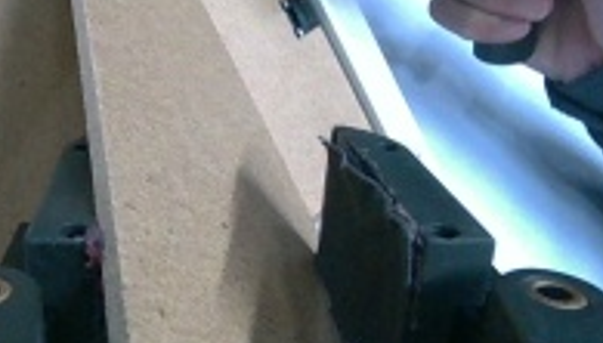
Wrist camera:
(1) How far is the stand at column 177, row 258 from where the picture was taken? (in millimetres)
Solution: Around 78mm.
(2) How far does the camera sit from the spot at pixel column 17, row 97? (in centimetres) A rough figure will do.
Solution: Around 15cm.
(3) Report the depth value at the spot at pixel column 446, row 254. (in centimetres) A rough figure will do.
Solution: Around 8cm.
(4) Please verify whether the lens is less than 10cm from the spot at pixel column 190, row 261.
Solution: Yes.
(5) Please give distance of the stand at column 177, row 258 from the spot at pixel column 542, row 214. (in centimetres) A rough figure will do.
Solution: Around 30cm.
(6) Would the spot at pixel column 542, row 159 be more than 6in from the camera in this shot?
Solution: Yes.
